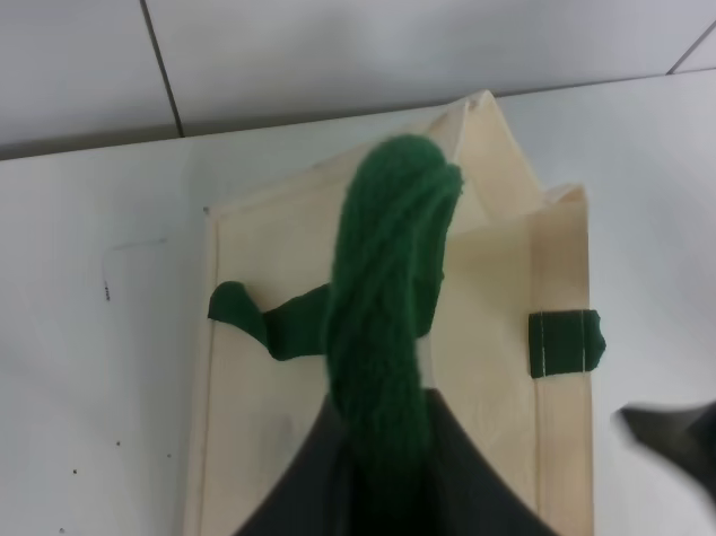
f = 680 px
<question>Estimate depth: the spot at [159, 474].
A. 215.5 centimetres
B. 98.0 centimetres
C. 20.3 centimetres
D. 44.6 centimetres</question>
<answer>D</answer>
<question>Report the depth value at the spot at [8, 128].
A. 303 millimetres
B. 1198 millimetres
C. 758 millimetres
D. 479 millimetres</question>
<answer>D</answer>
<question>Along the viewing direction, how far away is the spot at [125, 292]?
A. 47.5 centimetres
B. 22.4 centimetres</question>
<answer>A</answer>
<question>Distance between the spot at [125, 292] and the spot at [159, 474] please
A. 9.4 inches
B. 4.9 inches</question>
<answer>B</answer>
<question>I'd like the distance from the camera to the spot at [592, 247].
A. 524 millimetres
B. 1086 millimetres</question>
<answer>A</answer>
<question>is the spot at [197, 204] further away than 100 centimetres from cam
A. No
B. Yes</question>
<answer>A</answer>
